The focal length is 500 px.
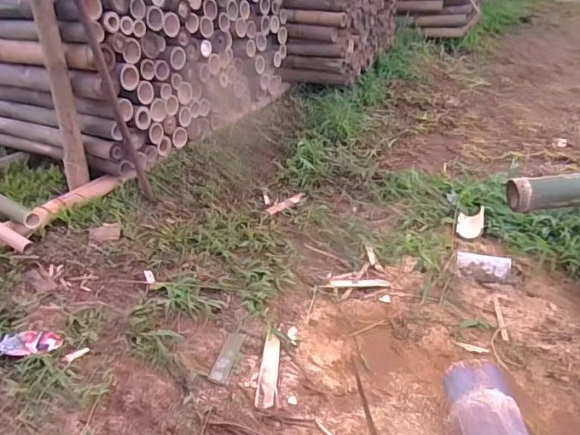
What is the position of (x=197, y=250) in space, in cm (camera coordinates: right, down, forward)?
(-26.5, 9.4, 141.8)

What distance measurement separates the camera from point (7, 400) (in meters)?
0.967

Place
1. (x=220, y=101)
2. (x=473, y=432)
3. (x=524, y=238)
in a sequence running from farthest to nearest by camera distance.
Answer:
(x=220, y=101) > (x=524, y=238) > (x=473, y=432)

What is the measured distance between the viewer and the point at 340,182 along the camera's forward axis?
1802 mm

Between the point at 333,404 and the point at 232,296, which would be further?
the point at 232,296

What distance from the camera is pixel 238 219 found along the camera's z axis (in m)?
1.559

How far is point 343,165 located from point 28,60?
1280 mm

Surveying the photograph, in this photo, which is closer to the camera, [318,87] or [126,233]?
[126,233]

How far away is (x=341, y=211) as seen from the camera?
5.344 feet

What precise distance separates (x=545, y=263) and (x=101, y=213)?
4.388 ft

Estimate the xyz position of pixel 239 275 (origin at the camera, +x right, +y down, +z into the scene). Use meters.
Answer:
(-0.134, 0.152, 1.309)

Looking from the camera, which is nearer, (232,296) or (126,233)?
(232,296)

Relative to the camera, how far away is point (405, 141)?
7.306 ft

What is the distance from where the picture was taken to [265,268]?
1338 millimetres

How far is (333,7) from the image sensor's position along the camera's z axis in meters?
2.514

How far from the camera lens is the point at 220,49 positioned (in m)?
2.193

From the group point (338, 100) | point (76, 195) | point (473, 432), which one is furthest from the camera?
point (338, 100)

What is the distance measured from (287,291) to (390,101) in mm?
1801

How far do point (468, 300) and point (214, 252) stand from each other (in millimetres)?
684

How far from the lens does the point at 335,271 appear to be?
4.463 feet

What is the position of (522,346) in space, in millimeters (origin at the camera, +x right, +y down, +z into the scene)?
(509, 283, 1104)

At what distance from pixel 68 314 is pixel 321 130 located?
142.2 centimetres

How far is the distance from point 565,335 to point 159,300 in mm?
940
